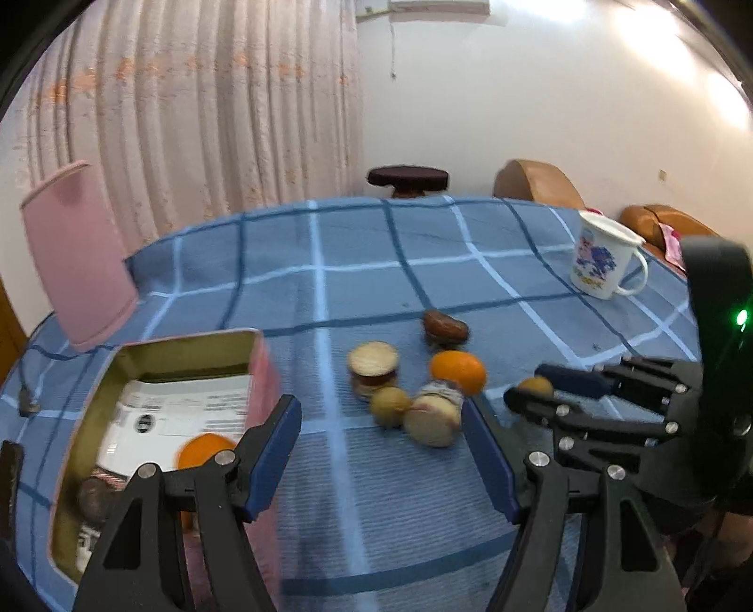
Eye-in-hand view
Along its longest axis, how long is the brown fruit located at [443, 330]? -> 3.8cm.
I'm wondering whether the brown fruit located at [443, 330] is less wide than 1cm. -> No.
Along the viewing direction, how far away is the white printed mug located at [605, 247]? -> 26.3cm.
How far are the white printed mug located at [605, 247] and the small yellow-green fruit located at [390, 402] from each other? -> 31.6cm.
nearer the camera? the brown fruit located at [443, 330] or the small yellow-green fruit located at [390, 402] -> The small yellow-green fruit.
